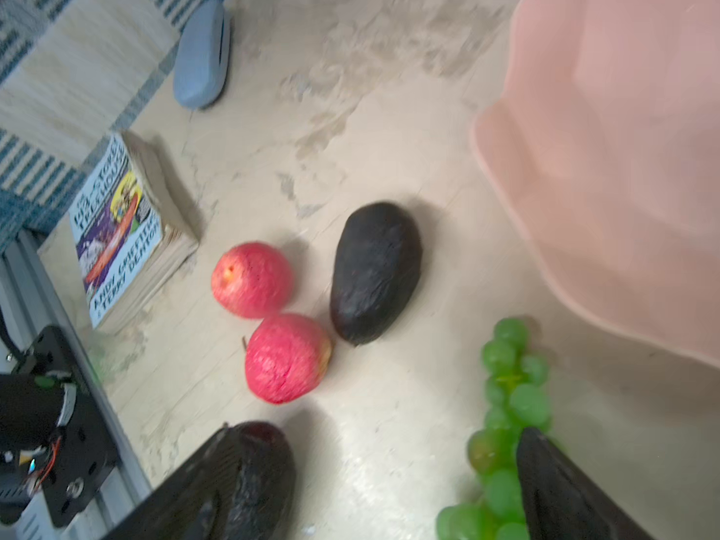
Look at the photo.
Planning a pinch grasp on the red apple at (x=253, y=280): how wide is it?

Roughly 5.6 centimetres

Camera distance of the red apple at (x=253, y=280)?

Roughly 23.7 centimetres

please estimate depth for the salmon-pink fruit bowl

Roughly 20.3 centimetres

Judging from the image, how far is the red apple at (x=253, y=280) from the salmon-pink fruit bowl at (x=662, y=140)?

Roughly 27.8 centimetres

